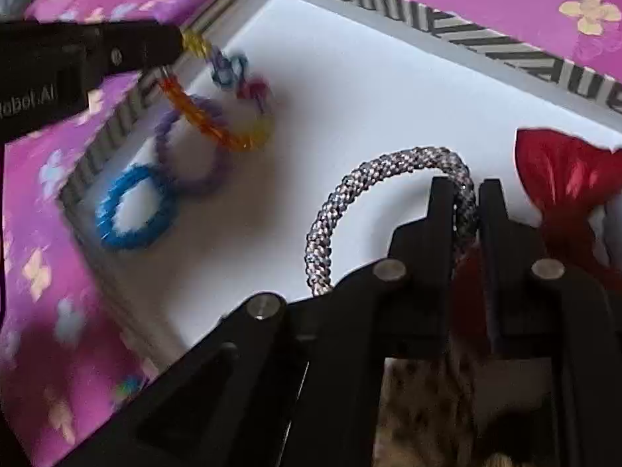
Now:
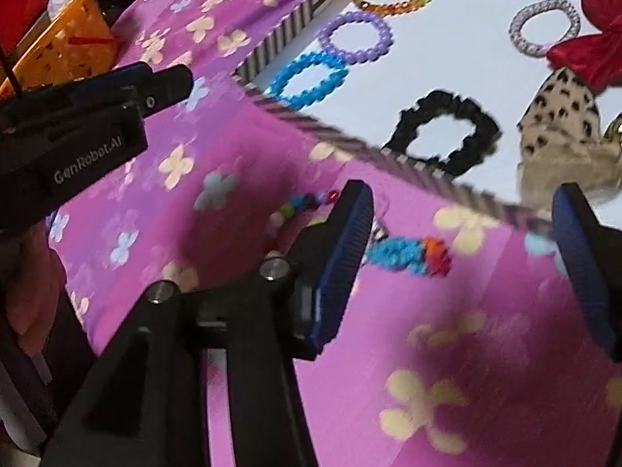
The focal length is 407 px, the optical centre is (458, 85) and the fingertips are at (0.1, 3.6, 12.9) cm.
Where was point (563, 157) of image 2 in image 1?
out of view
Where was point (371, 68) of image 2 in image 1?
[201, 212]
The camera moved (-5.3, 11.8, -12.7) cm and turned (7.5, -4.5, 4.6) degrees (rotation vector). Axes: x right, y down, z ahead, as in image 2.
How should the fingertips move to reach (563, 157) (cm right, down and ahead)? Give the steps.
Match in image 1: out of view, so can't triangulate
Depth ≈ 19.6 cm
Right of the camera ≈ 5.2 cm
Down from the camera ≈ 3.6 cm
From the fingertips = (right, down, depth) - fingertips = (5.2, 3.6, 19.6) - (0.1, 3.6, 12.9) = (5.1, 0.0, 6.7) cm
If I closed now, would that point be between the fingertips? no
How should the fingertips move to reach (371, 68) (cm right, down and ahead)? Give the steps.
Match in image 1: (201, 212)
Lens distortion: too large to triangulate
Depth ≈ 31.4 cm
Right of the camera ≈ -6.9 cm
Down from the camera ≈ -1.3 cm
From the fingertips = (right, down, depth) - fingertips = (-6.9, -1.3, 31.4) - (0.1, 3.6, 12.9) = (-7.0, -4.9, 18.5) cm
If I closed now, would that point be between the fingertips? no
